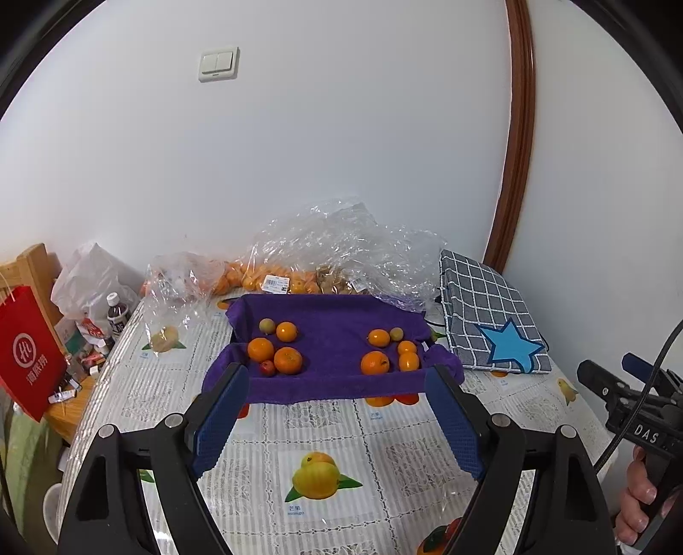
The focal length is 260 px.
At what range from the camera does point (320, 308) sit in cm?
50.6

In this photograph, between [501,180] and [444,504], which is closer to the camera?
[444,504]

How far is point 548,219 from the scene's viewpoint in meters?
0.52

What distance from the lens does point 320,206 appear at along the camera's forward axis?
595mm

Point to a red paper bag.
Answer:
[30, 346]

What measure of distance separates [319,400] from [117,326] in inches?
18.72

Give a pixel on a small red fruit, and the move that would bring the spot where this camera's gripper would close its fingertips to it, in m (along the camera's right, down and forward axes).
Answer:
[268, 367], offset (-0.100, 0.067, 0.229)

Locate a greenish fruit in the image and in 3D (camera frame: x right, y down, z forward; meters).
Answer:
(267, 325), at (-0.121, 0.049, 0.438)

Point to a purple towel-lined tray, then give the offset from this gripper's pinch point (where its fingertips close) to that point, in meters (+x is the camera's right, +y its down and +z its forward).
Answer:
[333, 384], offset (-0.006, 0.082, 0.206)

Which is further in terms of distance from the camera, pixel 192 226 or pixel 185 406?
pixel 192 226

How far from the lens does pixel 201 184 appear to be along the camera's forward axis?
1.685 ft

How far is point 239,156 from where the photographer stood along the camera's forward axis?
1.646 ft

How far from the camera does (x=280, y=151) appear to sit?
0.52 meters

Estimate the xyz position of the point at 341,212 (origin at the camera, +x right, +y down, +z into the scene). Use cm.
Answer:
(0.8, -19.8, 59.8)

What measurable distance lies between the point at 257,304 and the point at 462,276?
0.46 meters

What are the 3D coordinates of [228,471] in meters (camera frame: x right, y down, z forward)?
(-0.126, 0.200, 0.234)

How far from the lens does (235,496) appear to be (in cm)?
20.8

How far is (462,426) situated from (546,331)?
703mm

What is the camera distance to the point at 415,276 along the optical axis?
52.9 centimetres

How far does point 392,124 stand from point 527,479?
0.74 metres

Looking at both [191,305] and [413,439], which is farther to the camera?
[191,305]
